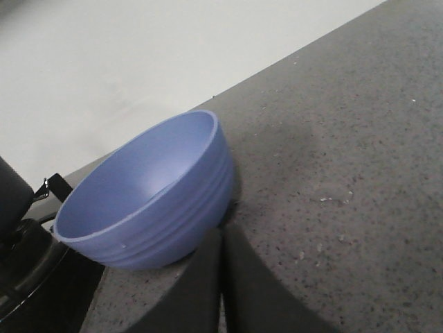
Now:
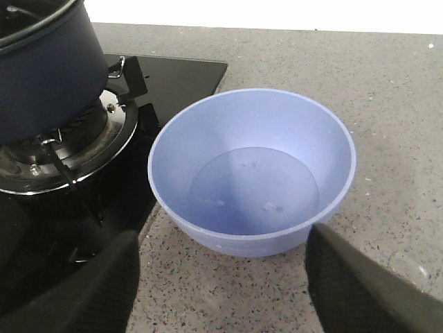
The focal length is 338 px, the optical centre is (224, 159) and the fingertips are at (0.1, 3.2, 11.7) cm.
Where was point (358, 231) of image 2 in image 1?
[278, 192]
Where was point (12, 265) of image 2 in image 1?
out of view
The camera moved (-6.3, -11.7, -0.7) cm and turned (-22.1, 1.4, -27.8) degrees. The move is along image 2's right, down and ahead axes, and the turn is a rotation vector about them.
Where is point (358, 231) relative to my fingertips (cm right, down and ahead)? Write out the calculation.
In image 1: (278, 192)
Lens distortion: small
Corrected for the turn = (278, 192) rotated by (22.1, -1.4, 27.8) degrees = (281, 85)
Disparity in y = 85 - 231 = -146 px
Pixels from centre = 85 - 159 = -74 px
Depth = (focal length × move down - pixels from centre × move ahead) / disparity = (338 × (-11.7) - (-74) × (-0.7)) / (-146) = (-3954.6 - 51.8) / (-146) = -4006.4 / (-146) = 27.4 cm
Right of the camera = (x - centre x) × depth / focal length = (358 - 224) × 27.4 / 338 = 10.9 cm
Down from the camera = (y - centre y) × depth / focal length = (231 - 159) × 27.4 / 338 = 5.8 cm
From the fingertips = (right, down, depth) - fingertips = (10.9, 5.8, 27.4) - (0.1, 3.2, 11.7) = (10.8, 2.6, 15.7) cm
Between the fingers? no
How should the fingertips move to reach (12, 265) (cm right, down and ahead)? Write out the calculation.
In image 1: out of view, so can't triangulate
Depth by eye ≈ 28.0 cm
Right of the camera ≈ -17.3 cm
Down from the camera ≈ 8.7 cm
From the fingertips = (right, down, depth) - fingertips = (-17.3, 8.7, 28.0) - (0.1, 3.2, 11.7) = (-17.4, 5.5, 16.3) cm
Between the fingers? no
